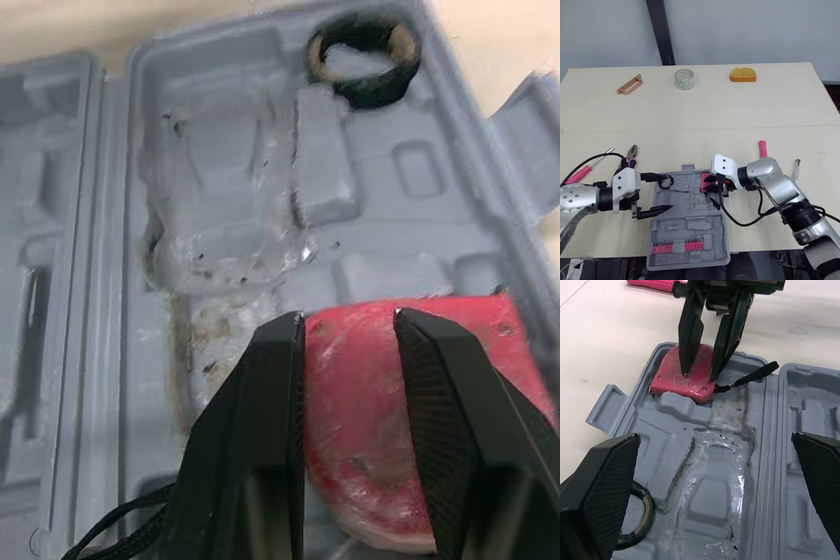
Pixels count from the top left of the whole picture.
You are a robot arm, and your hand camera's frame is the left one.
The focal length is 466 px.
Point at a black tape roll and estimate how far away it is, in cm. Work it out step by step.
Pixel: (407, 59)
Edge pixels: (306, 58), (418, 64)
Span in pixels = √((418 - 306)² + (64 - 58)²) = 112 px
Actual span ≈ 4.3 cm
Distance = focal length × actual span / span in pixels = 466 × 4.3 / 112 = 17.9 cm
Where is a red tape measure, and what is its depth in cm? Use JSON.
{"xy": [359, 404], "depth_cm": 9.7}
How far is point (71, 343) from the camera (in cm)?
12.7
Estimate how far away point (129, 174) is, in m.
0.162
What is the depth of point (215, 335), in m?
0.135
